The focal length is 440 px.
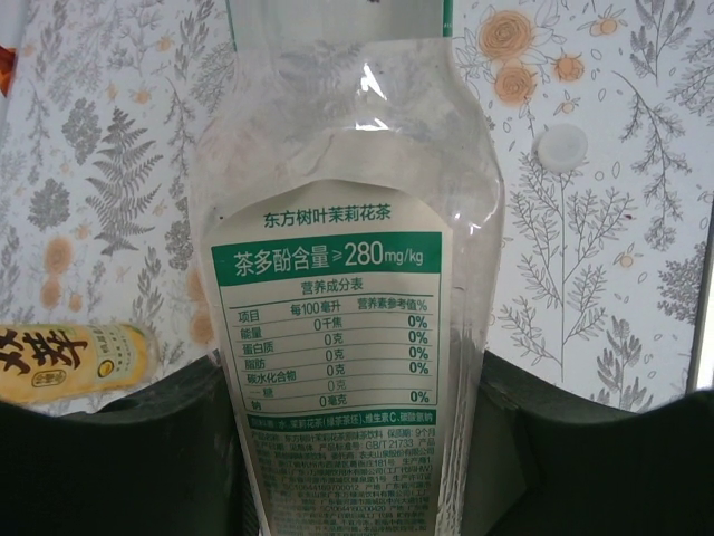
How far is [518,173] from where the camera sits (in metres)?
0.324

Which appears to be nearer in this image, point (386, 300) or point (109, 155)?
point (386, 300)

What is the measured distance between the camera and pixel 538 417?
2.54 inches

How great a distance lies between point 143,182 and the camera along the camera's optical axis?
1.437ft

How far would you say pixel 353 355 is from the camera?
0.081m

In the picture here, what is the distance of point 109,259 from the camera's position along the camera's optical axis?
1.453ft

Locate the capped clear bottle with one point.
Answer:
[346,279]

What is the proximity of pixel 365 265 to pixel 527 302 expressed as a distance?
0.883 feet

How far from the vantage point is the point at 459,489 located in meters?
0.096

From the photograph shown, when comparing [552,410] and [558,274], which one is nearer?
[552,410]

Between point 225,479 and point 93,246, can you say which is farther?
point 93,246

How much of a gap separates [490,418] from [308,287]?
0.138ft

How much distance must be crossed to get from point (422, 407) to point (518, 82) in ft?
1.044

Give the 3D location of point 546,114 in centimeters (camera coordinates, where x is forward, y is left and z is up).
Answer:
(32.2, -14.3, 11.4)

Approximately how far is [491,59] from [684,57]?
12.7 cm

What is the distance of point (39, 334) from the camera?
1.030 ft

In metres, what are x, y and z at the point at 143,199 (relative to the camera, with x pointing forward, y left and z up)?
(0.436, 0.210, 0.070)

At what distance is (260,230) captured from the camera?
74mm
